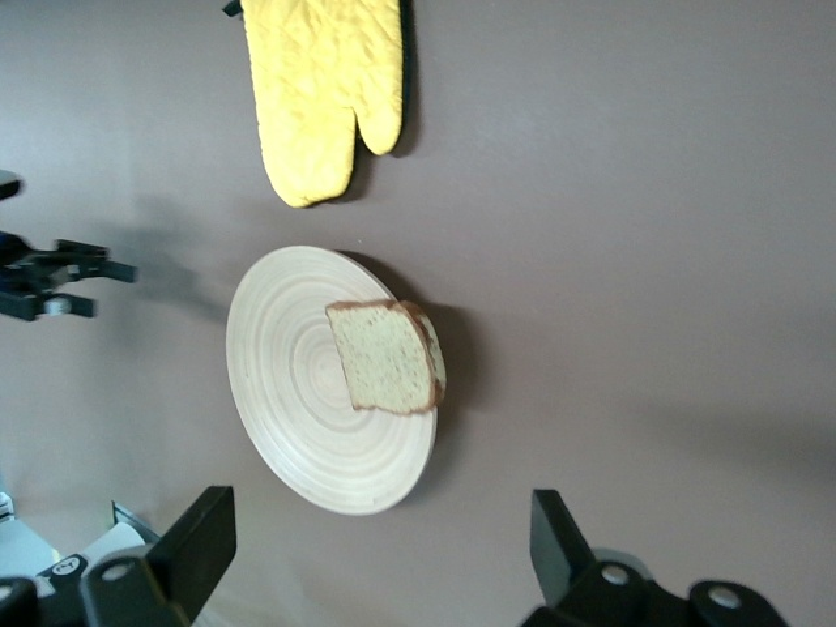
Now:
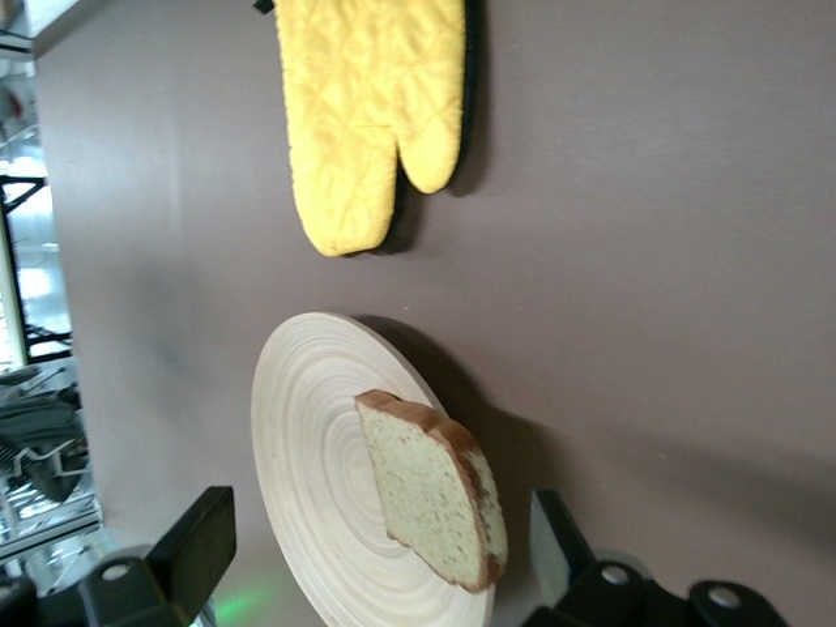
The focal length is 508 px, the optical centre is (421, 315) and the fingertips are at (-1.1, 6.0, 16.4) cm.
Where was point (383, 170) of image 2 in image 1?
[345, 139]
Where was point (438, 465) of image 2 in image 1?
[399, 329]
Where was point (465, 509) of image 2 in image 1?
[419, 352]
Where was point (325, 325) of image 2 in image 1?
[299, 256]
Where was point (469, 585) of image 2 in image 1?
[422, 407]
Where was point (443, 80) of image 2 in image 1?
[389, 78]
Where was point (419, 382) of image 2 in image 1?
[379, 282]
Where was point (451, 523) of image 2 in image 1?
[408, 367]
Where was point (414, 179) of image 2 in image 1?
[369, 145]
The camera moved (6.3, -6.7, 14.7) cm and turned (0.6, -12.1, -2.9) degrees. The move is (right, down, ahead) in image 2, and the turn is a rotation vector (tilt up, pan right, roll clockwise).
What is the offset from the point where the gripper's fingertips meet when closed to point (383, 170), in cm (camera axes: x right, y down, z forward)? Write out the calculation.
Same point in image 1: (345, 139)
Lens distortion: small
Without the rotation = (345, 139) rotated by (-0.6, 12.1, 2.9) degrees = (462, 145)
Disparity in x = 462 - 383 = 79 px
Pixels from centre = 462 - 421 = 41 px
Depth = (focal length * move right - pixels from centre * move ahead) / disparity = (508 * 6.3 - 41 * 14.7) / 79 = (3200.4 - 602.7) / 79 = 2597.7 / 79 = 32.9 cm
Right of the camera = (x - centre x) * depth / focal length = (383 - 421) * 32.9 / 508 = -2.5 cm
Down from the camera = (y - centre y) * depth / focal length = (170 - 315) * 32.9 / 508 = -9.4 cm
Offset = (right, down, depth) - fingertips = (-2.5, -9.4, 32.9) - (-1.1, 6.0, 16.4) = (-1.4, -15.4, 16.5) cm
Is that point where the fingertips would close? no
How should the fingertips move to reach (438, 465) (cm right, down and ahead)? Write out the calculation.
Same point in image 1: (399, 329)
Lens distortion: small
Without the rotation = (399, 329) rotated by (-0.6, 12.1, 2.9) degrees = (506, 336)
Disparity in y = 336 - 465 = -129 px
Pixels from centre = 336 - 315 = 21 px
Depth = (focal length * move down - pixels from centre * move ahead) / disparity = (508 * (-6.7) - 21 * 14.7) / (-129) = (-3403.6 - 308.7) / (-129) = -3712.3 / (-129) = 28.8 cm
Right of the camera = (x - centre x) * depth / focal length = (438 - 421) * 28.8 / 508 = 1.0 cm
Down from the camera = (y - centre y) * depth / focal length = (465 - 315) * 28.8 / 508 = 8.5 cm
Offset = (right, down, depth) - fingertips = (1.0, 8.5, 28.8) - (-1.1, 6.0, 16.4) = (2.1, 2.5, 12.4) cm
Is that point where the fingertips would close? no
